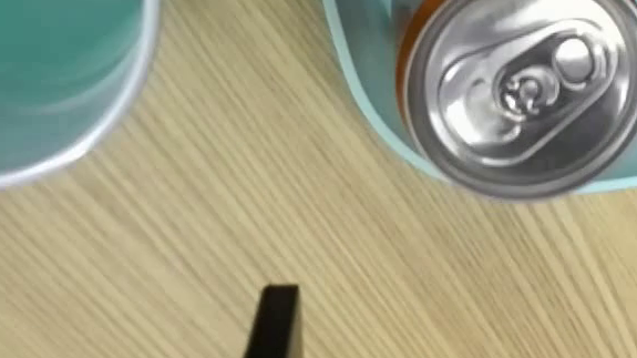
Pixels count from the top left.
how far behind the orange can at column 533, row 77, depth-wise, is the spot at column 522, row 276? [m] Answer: 0.14
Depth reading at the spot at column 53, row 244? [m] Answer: 0.32
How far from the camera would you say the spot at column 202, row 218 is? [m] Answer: 0.31
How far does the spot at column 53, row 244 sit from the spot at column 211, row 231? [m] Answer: 0.06
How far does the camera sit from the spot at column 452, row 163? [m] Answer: 0.18
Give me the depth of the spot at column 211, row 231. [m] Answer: 0.31
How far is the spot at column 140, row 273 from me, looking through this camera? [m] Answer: 0.32
